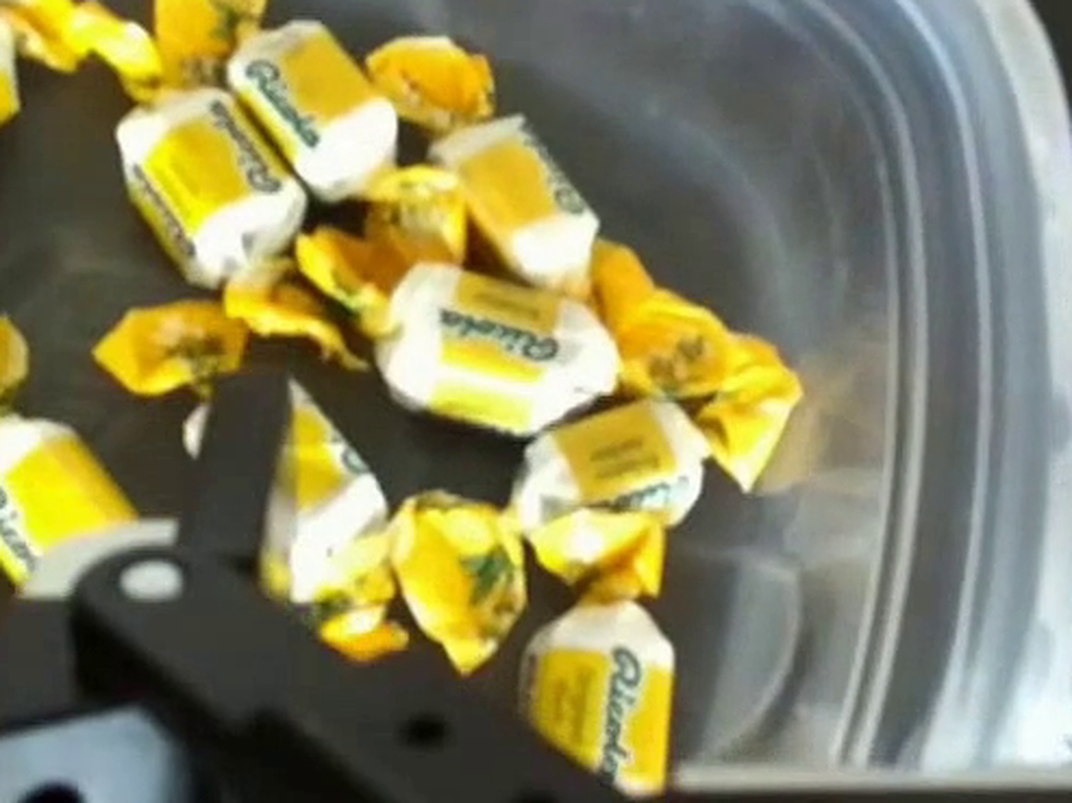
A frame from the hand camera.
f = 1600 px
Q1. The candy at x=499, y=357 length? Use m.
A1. 0.028 metres

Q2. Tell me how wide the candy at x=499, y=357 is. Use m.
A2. 0.018 metres

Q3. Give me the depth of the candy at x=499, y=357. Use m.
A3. 0.189 metres

